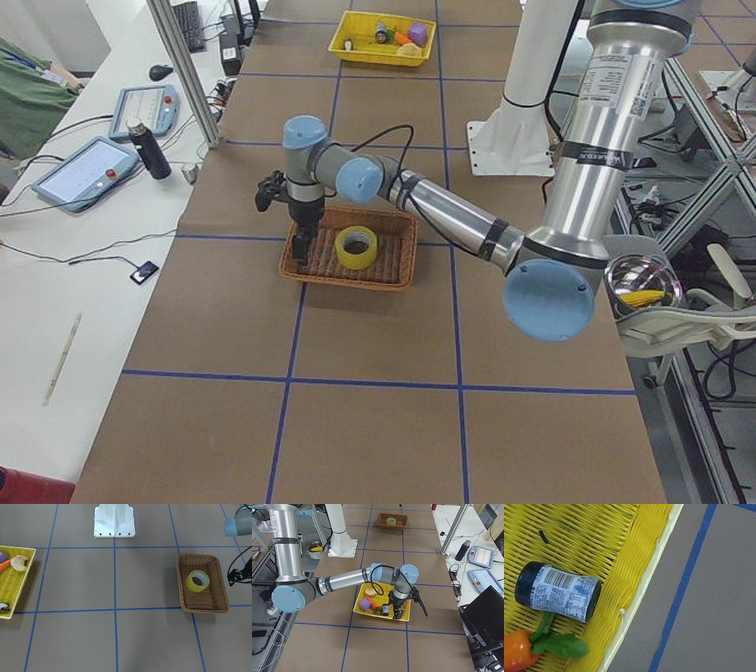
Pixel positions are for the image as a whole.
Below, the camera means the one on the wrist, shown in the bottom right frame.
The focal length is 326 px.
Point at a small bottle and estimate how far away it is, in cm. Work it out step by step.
Location: (558, 591)
Edge pixels: (551, 612), (562, 571)
Apparent size = √((562 - 551)² + (612 - 571)²) = 42 px
Physical size ≈ 4.3 cm
Distance from the camera = focal length · physical size / apparent size = 326 · 4.3 / 42 = 33.4 cm
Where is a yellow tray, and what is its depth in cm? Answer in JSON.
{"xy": [657, 546], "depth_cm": 30.8}
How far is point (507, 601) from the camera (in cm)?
37.7
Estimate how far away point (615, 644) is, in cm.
32.4
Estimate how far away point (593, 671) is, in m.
0.337
